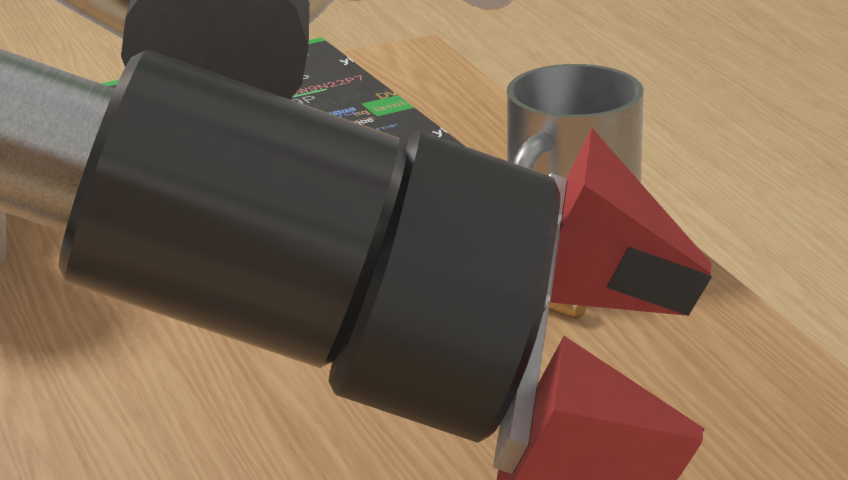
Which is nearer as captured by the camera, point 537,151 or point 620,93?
point 537,151

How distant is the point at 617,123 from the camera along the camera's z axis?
904 mm

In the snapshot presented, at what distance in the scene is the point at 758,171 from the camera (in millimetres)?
2760

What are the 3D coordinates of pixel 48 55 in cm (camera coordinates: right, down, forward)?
(-66.0, -32.4, 325.8)

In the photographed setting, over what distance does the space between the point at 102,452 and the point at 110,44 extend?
2584 mm

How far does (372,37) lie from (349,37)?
41 millimetres

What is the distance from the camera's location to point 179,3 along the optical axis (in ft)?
1.783

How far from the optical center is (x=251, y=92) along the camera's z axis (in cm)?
49.8

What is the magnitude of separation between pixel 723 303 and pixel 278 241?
44.3 cm

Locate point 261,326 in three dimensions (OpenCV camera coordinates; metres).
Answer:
(-0.043, 0.023, 0.491)

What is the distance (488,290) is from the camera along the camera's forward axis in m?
0.481

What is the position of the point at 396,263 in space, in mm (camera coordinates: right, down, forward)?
(-7, 6, 478)

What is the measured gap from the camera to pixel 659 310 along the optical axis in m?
0.553

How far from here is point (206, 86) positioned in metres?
0.491

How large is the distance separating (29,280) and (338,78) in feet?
0.869

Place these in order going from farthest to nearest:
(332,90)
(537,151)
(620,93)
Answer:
(332,90)
(620,93)
(537,151)

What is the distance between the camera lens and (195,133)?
18.88 inches

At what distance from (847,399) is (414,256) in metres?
0.380

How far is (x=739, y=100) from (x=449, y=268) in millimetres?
2574

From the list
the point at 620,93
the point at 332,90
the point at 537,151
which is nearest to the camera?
the point at 537,151

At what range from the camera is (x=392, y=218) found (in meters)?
0.490

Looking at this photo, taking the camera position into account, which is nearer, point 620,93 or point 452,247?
point 452,247

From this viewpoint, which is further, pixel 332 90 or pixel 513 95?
pixel 332 90
